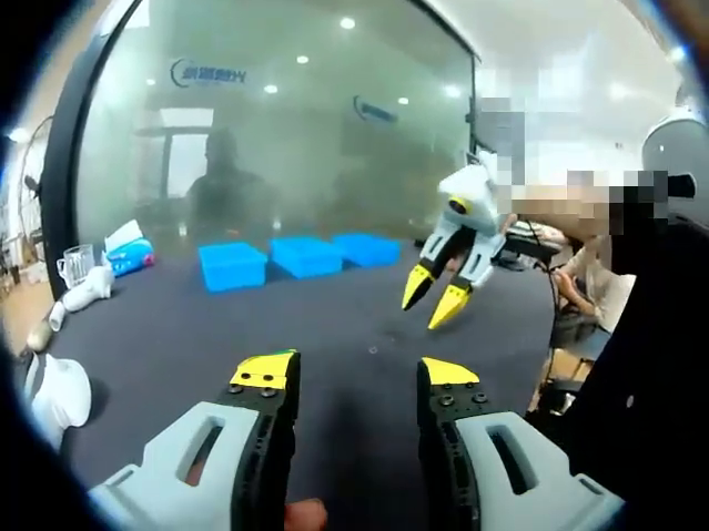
1. What's the distance to the spot at (398, 212) from the camera position? Reply in plain English.
990 millimetres.
2. Which of the spot at (351, 266) and the spot at (363, 131) is the camera farther from? Reply in plain English.
It would be the spot at (363, 131).
3. Depth of the spot at (267, 160) from the viewer? Reply in plain English.
Approximately 603 millimetres.
4. Tell which is farther away: the spot at (451, 164) or the spot at (517, 374). Reply in plain English.
That's the spot at (451, 164).
5. How distant is the spot at (451, 164) from the spot at (451, 449)? Reply in plain English.
I get 1369 millimetres.
6. Tell me the distance from the camera to the spot at (451, 449). Reply in plain English.
It's 46 millimetres away.
7. how far the spot at (398, 212) from the spot at (517, 374)
Reply in plain English.
approx 870 millimetres
